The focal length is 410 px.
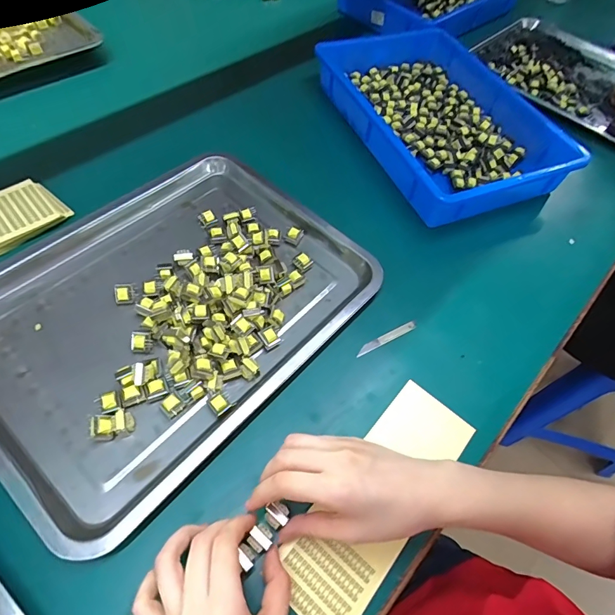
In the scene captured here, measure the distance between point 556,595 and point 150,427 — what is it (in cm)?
45.1

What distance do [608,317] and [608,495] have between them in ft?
1.513

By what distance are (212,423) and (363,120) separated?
446 millimetres

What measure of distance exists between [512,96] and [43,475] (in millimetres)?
740

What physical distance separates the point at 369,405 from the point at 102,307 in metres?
0.289

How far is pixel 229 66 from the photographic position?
69.3 centimetres

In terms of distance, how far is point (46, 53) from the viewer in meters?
0.646

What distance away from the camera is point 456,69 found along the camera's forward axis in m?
0.668

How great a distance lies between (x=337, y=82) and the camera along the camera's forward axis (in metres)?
0.599

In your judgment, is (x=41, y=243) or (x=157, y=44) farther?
(x=157, y=44)

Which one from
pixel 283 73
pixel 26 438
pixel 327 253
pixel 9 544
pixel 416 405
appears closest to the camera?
pixel 9 544

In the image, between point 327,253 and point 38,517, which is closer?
point 38,517

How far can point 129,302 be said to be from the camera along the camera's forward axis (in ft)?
1.395

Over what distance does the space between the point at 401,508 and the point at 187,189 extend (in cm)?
42.7

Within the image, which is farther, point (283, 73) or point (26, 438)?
point (283, 73)

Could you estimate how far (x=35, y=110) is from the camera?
23.25 inches

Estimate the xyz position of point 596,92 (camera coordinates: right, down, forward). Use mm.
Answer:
(498, -372, 711)

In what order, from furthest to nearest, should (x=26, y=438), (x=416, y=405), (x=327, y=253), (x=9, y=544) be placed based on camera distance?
(x=327, y=253) > (x=416, y=405) > (x=26, y=438) > (x=9, y=544)

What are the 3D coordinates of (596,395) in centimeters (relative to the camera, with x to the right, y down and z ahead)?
(57.6, 17.5, 82.1)

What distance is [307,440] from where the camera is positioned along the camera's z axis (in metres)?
0.319

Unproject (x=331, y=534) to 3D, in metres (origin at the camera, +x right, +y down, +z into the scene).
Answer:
(0.018, 0.166, 0.301)

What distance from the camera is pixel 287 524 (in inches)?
12.45

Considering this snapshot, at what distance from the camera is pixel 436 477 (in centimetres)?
30.3
